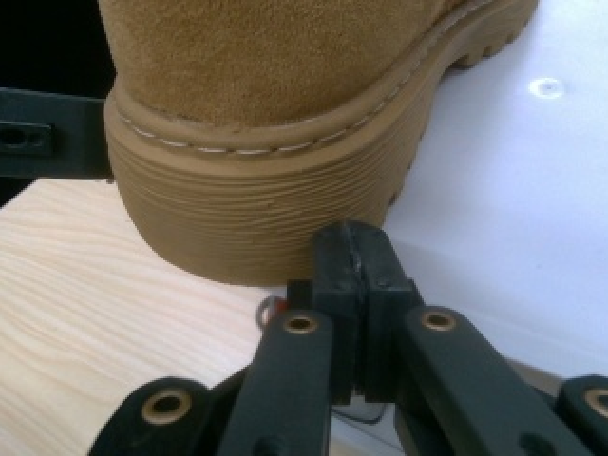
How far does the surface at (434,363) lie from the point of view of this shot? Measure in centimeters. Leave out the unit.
6.1
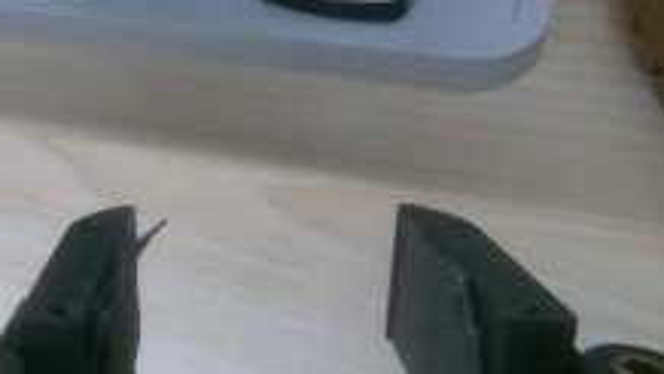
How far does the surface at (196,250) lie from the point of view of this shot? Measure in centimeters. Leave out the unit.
17.9
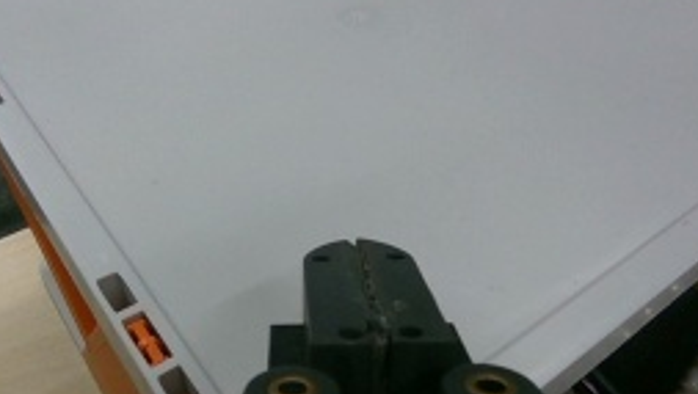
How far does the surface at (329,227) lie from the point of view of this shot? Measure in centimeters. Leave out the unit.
12.1
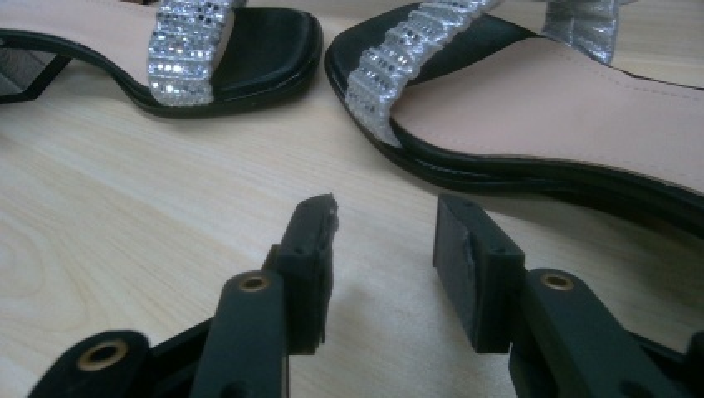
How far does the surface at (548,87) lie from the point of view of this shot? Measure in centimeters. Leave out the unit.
14.3
